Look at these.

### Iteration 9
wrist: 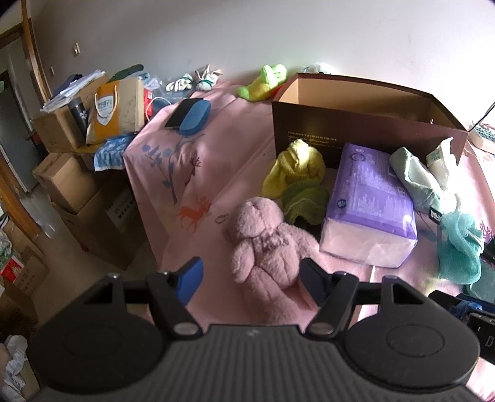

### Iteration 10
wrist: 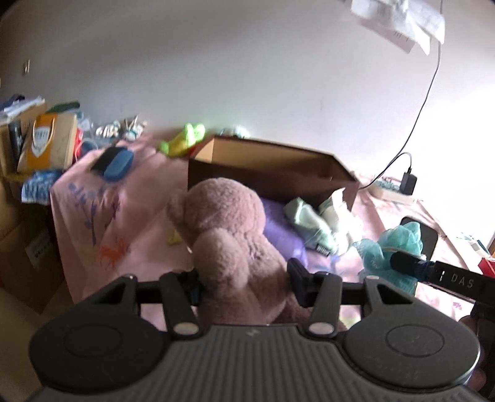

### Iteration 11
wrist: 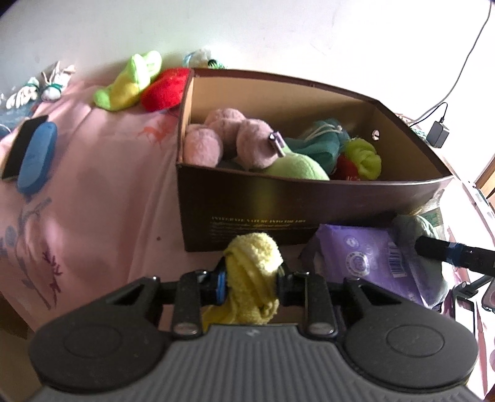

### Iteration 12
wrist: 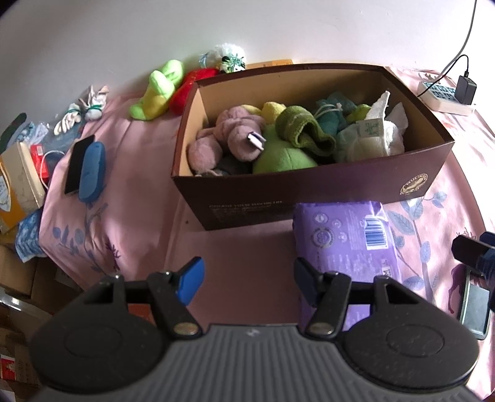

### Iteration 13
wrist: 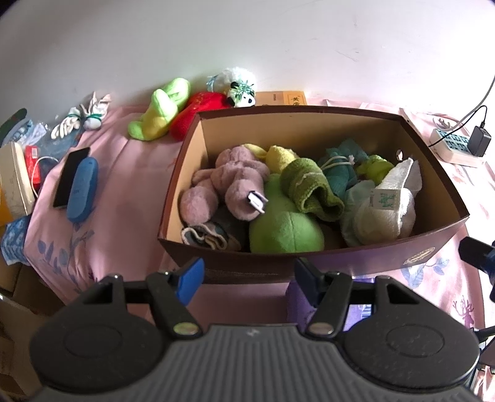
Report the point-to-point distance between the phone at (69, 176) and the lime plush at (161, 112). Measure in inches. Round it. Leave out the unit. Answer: 10
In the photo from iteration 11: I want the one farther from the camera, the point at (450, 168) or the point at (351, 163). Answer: point at (450, 168)
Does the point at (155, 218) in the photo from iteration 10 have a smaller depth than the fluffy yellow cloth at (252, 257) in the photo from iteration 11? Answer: No.
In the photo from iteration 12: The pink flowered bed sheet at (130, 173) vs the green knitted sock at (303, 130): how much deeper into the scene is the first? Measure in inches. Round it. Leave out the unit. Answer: 5
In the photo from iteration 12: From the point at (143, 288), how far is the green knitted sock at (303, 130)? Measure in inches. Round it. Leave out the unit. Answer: 9
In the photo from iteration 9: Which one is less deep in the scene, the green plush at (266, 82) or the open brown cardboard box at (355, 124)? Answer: open brown cardboard box
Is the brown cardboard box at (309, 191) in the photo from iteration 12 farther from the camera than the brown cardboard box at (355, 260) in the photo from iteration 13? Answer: Yes.
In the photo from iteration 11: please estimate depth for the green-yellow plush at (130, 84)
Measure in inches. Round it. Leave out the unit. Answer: 13
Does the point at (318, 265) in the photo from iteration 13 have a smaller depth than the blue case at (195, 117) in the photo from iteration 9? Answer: Yes.
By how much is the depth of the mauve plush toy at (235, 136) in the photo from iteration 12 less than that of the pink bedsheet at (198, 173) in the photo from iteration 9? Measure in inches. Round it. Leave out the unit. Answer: 8
